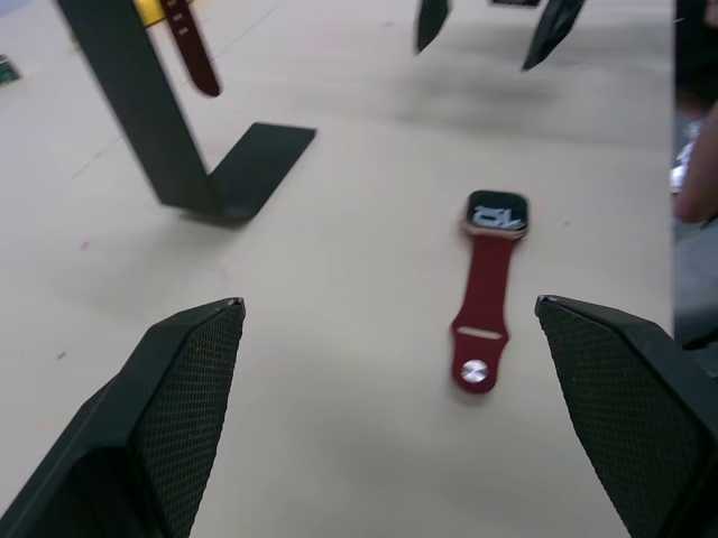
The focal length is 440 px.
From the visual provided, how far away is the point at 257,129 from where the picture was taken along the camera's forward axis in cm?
38.8

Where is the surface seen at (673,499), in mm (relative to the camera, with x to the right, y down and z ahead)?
(44, 32, 60)

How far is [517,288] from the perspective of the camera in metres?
0.23

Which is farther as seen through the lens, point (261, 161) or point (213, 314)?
point (261, 161)

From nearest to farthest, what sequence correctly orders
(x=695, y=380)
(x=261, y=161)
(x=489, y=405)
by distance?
(x=695, y=380) → (x=489, y=405) → (x=261, y=161)

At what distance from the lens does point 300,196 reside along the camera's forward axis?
320 mm

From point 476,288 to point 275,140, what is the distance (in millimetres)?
223

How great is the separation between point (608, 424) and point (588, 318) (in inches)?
0.75

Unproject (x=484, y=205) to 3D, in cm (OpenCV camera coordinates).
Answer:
(7.7, -3.9, 27.1)

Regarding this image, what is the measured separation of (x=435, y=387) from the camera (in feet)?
0.67

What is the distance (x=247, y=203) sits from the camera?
1.046 feet

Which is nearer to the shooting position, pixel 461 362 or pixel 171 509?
pixel 171 509

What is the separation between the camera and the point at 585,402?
0.08 meters

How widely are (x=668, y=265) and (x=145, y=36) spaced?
28.7 cm

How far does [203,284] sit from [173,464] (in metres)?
0.22

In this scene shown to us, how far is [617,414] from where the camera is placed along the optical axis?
73 mm

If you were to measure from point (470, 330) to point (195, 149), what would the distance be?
176mm

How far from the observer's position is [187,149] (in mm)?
245

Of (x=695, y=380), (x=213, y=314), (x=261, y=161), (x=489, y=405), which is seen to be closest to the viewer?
(x=695, y=380)

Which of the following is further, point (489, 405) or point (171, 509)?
point (489, 405)

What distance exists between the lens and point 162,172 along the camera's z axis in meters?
0.27

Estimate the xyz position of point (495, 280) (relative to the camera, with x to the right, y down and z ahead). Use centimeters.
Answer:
(7.4, 0.7, 24.0)

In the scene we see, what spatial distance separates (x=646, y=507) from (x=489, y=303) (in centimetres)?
16.9
